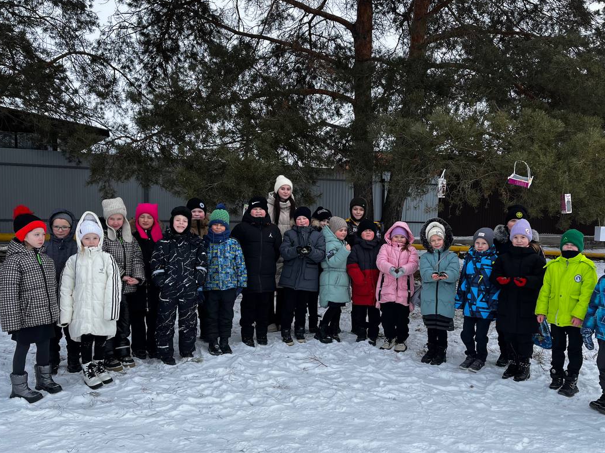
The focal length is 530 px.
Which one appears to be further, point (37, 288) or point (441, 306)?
point (441, 306)

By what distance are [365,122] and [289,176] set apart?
1402 millimetres

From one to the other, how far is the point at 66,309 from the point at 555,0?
27.2ft

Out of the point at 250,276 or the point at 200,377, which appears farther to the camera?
the point at 250,276

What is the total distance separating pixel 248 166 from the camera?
659 centimetres

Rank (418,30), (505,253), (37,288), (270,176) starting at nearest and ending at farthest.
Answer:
(37,288) → (505,253) → (270,176) → (418,30)

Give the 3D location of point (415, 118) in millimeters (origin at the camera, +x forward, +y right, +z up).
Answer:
(6633, 1429, 1366)

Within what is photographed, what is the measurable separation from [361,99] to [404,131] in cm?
203

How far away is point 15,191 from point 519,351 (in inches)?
512

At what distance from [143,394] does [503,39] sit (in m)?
7.23

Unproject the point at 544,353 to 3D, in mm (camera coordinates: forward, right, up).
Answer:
(5959, 2818, -1478)

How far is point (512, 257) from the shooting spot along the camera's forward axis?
4976 mm

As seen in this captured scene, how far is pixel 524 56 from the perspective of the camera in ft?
24.0

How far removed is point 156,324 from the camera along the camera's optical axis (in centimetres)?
522

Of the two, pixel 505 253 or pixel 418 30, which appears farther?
pixel 418 30

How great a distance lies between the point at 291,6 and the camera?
28.6 ft

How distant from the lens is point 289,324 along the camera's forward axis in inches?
242

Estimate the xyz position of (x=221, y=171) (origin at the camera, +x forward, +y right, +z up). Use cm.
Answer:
(710, -108, 73)

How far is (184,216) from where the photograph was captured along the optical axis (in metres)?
5.20

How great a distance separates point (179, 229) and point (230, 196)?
1.80 metres

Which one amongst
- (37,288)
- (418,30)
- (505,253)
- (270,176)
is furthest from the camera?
(418,30)

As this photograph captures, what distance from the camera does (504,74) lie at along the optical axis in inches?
287

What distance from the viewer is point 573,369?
4.57 meters
